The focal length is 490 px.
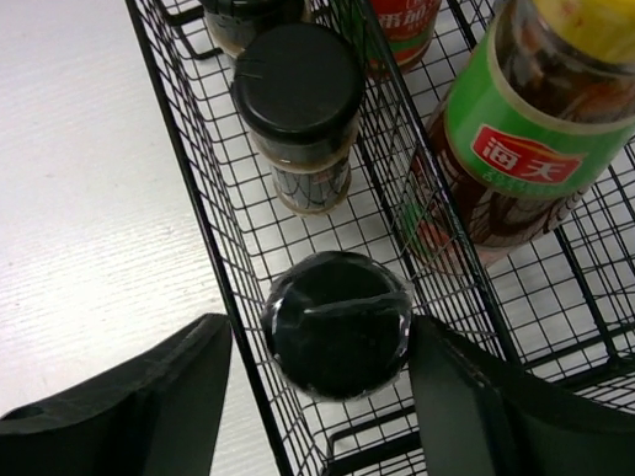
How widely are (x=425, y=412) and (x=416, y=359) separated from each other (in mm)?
15

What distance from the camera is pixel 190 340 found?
11.6 cm

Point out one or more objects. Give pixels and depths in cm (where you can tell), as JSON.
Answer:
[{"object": "black wire basket", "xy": [186, 148]}, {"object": "reddish-brown sauce bottle", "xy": [543, 126], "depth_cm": 8.9}]

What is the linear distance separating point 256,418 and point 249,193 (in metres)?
0.129

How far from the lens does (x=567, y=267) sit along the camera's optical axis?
0.863 ft

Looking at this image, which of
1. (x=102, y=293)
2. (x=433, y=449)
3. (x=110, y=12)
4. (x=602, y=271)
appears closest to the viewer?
(x=433, y=449)

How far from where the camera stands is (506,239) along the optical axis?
14.5 cm

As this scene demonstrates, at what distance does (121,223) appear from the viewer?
11.54 inches

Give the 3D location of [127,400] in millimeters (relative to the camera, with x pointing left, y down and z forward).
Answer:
(32, 27, 79)

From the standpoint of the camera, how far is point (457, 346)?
109mm

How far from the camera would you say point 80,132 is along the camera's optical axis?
307mm

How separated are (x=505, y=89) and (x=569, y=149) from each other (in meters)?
0.017

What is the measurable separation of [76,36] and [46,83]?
37 millimetres

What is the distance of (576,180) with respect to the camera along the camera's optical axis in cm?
10.6

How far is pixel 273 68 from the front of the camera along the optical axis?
15.0 cm

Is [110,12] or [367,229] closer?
[367,229]

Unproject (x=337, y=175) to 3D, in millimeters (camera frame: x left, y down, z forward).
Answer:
(-8, -24, 191)

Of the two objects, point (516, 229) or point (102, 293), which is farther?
point (102, 293)
